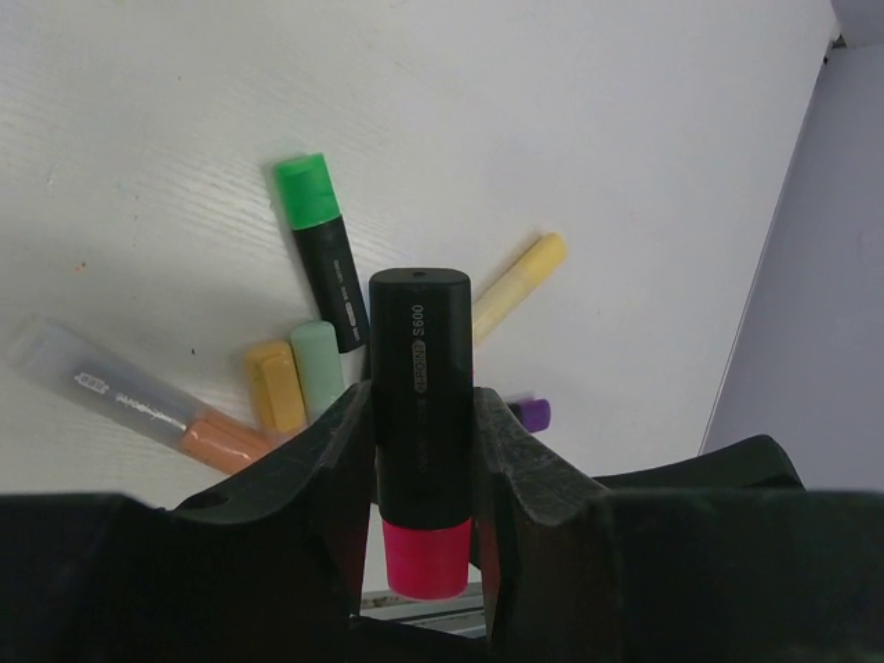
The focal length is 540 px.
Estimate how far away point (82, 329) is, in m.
0.226
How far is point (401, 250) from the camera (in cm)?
32.1
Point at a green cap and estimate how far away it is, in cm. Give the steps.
Pixel: (305, 187)
Edges: (296, 159), (316, 224)
Apparent span = √((316 - 296)² + (224 - 159)²) = 68 px
Physical span ≈ 3.1 cm
Distance from the camera = focal length · physical span / apparent span = 540 · 3.1 / 68 = 24.6 cm
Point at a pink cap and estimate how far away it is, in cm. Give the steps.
Pixel: (428, 560)
Edges: (387, 561), (469, 559)
Apparent span = √((469 - 387)² + (561 - 559)²) = 82 px
Physical span ≈ 2.4 cm
Distance from the camera = focal length · physical span / apparent span = 540 · 2.4 / 82 = 15.8 cm
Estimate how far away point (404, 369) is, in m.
0.129
